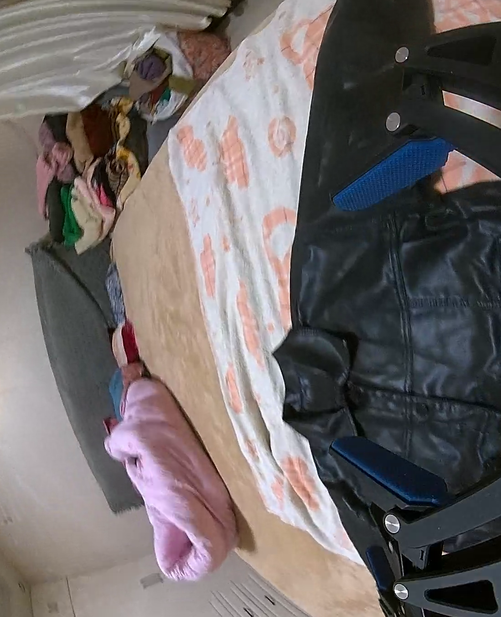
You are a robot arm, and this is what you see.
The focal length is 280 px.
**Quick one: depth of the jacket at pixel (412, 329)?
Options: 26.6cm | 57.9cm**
26.6cm

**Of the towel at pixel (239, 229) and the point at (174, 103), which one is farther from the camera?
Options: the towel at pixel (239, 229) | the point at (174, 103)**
the point at (174, 103)

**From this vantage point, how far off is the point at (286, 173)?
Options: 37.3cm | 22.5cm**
37.3cm

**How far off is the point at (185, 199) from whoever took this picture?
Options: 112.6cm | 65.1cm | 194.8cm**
65.1cm

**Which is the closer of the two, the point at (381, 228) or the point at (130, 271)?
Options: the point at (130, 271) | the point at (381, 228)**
the point at (381, 228)

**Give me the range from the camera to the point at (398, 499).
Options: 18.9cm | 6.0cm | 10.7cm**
6.0cm

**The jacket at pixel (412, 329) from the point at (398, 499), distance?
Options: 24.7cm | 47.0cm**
24.7cm

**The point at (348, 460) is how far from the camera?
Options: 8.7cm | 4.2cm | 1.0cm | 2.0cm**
8.7cm

